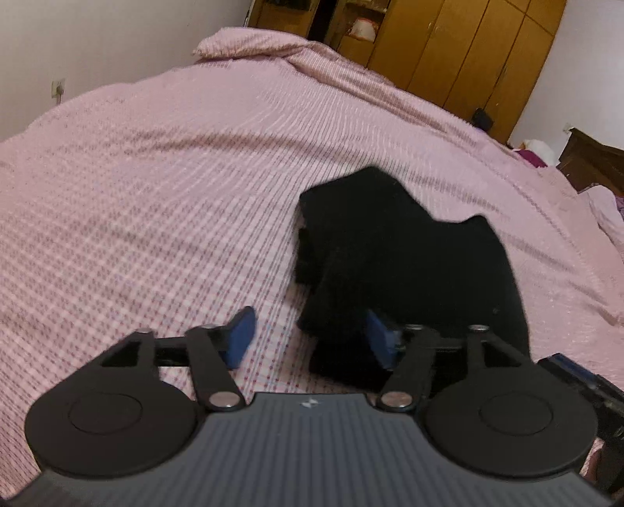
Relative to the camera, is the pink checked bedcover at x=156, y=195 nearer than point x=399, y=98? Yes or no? yes
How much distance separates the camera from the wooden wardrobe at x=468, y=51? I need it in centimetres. 211.9cm
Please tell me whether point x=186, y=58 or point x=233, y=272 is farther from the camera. point x=186, y=58
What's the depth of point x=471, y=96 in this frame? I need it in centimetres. 242.9cm
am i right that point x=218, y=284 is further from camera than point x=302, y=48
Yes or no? no
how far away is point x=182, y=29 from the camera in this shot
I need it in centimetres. 172.3cm
